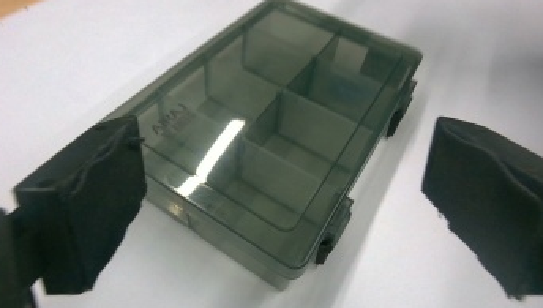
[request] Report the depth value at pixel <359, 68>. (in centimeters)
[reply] I'd say 27.0 centimeters.
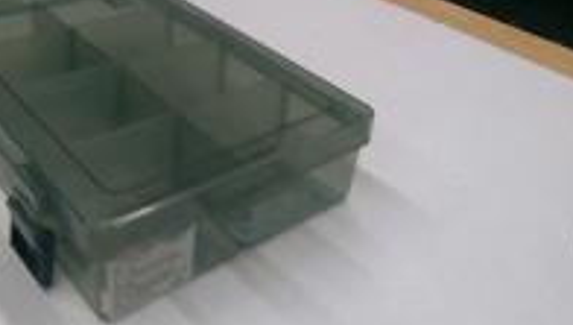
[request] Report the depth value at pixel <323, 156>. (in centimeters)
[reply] I'd say 25.8 centimeters.
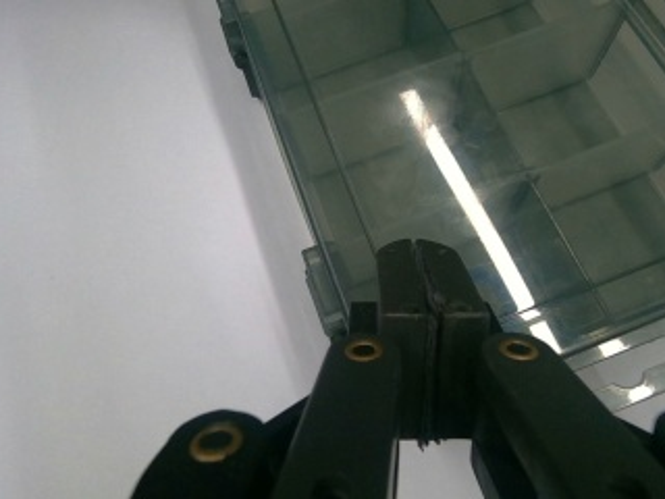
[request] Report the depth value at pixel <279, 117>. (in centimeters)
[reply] I'd say 15.1 centimeters.
